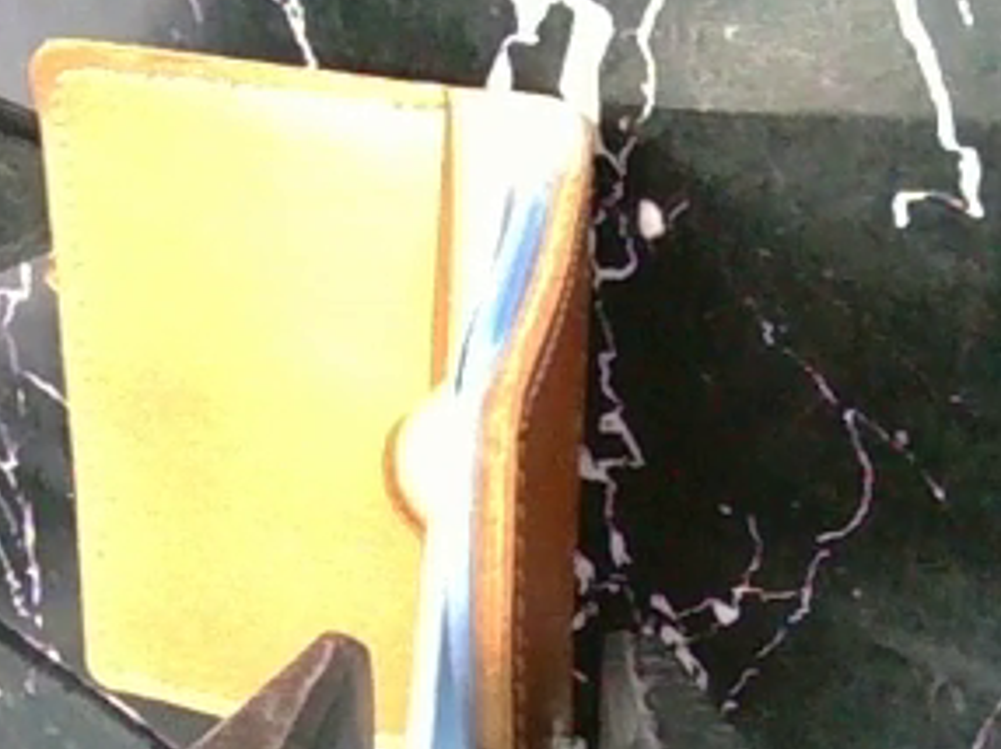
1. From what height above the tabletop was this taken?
About 6 in
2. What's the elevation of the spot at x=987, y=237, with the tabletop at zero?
About 0 in
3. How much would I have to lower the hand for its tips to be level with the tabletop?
About 2 in
